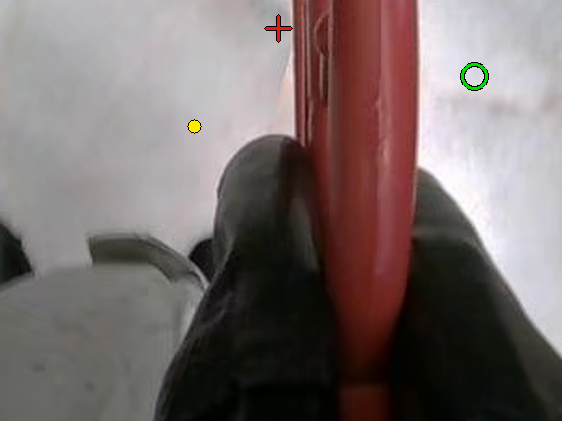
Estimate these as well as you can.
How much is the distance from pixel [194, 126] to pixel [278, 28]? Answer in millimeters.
127 mm.
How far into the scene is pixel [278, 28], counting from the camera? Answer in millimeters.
639 mm.
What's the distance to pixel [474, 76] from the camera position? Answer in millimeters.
655 mm.
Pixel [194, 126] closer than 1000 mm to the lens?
Yep.
